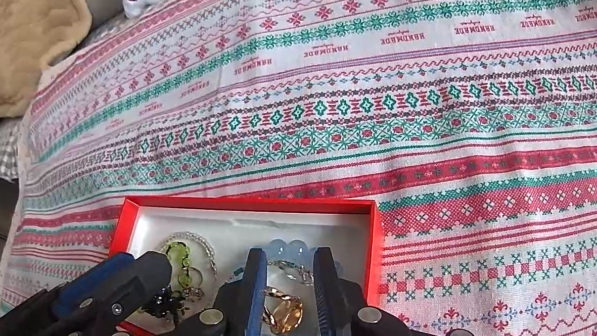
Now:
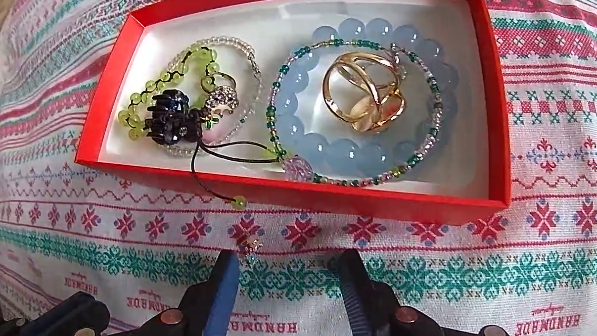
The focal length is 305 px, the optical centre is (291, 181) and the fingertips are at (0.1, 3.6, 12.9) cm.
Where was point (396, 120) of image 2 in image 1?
[298, 326]
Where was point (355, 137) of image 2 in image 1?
[272, 334]
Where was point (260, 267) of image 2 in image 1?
out of view
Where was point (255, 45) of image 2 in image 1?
[215, 249]
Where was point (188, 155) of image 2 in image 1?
[172, 322]
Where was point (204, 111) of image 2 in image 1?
[179, 303]
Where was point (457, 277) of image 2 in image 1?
out of view
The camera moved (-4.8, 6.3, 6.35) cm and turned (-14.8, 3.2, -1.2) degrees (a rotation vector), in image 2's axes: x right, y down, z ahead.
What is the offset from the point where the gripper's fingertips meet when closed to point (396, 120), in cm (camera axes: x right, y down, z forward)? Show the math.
In image 1: (298, 326)
Lens distortion: too large to triangulate
Depth by eye ≈ 11.4 cm
Right of the camera ≈ 4.2 cm
Down from the camera ≈ -2.4 cm
Offset = (right, down, depth) - fingertips = (4.2, -2.4, 11.4) - (0.1, 3.6, 12.9) = (4.1, -6.0, -1.5) cm
Is that point where the fingertips would close? no
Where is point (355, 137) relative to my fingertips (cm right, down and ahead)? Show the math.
In image 1: (272, 334)
Lens distortion: too large to triangulate
Depth by eye ≈ 11.9 cm
Right of the camera = (x - centre x) * depth / focal length = (355 - 291) * 11.9 / 305 = 2.5 cm
Down from the camera = (y - centre y) * depth / focal length = (137 - 181) * 11.9 / 305 = -1.7 cm
Offset = (right, down, depth) - fingertips = (2.5, -1.7, 11.9) - (0.1, 3.6, 12.9) = (2.4, -5.3, -1.0) cm
Is that point where the fingertips would close? no
